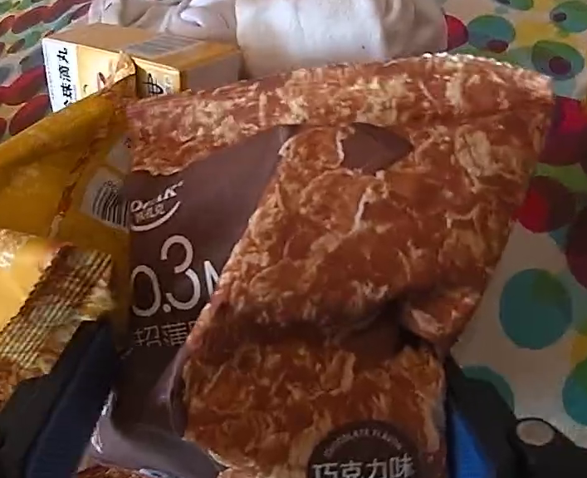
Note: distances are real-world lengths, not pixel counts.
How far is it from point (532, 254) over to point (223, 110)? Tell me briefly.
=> About 10.4 centimetres.
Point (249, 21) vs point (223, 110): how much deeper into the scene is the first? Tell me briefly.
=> Roughly 4.4 centimetres farther from the camera.
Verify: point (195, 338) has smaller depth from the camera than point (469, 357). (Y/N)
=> Y
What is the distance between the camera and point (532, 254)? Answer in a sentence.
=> I'd say 15.0 centimetres.
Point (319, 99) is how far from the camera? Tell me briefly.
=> Roughly 10.9 centimetres from the viewpoint.
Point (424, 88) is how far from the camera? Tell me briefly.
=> About 10.2 centimetres from the camera.
